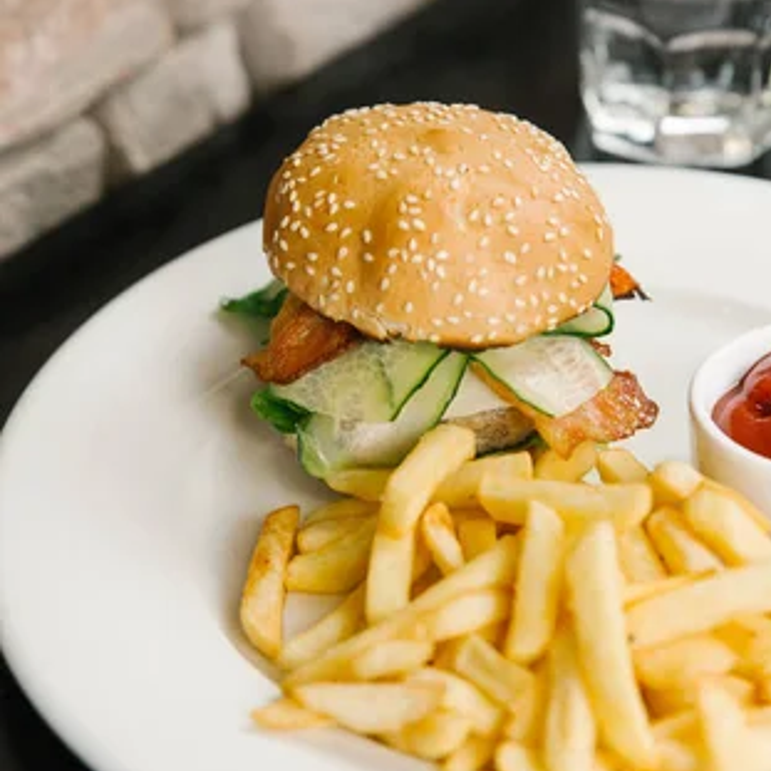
1. How far is the surface at (140, 670) from where the picture was taken?
Approximately 0.700 m
2. Which of the pile of french fries and the surface at (326, 1) is at the front, depth-wise?
The pile of french fries
3. Depth of the hamburger from the viewer?
Approximately 0.752 m
4. the camera and the sesame seed bun less than 1 m apart?
Yes
5. depth from camera for the surface at (378, 417)
Approximately 0.751 m
6. How far is the surface at (514, 251) from me, looking through this camera?
Approximately 0.761 m
